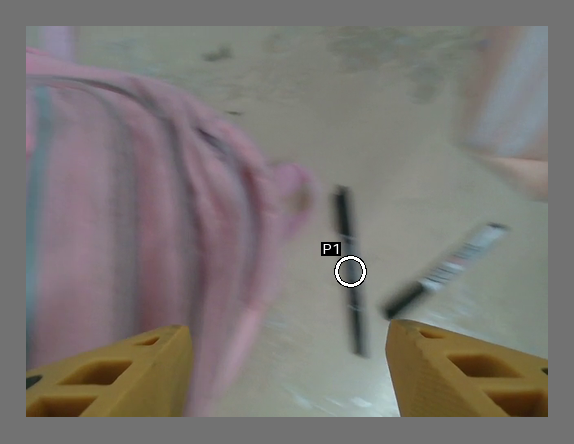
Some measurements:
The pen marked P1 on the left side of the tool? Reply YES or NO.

NO

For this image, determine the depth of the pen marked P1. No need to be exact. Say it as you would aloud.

twenty-six centimetres

